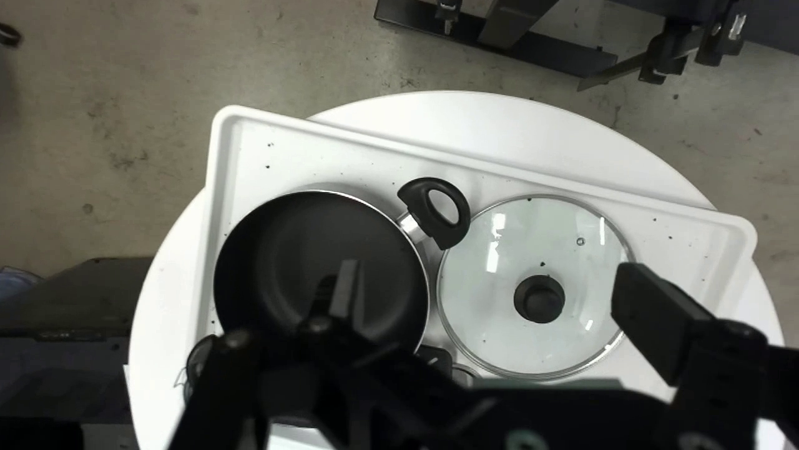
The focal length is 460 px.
Give the position of the lid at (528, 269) in the camera frame (x right, y forward, z up), in inches. -> [6.5, 23.1, -2.2]
Where would the black knob be in the camera's coordinate system (x right, y forward, z up)? Give x, y, z in inches. -> [6.6, 21.7, -3.4]
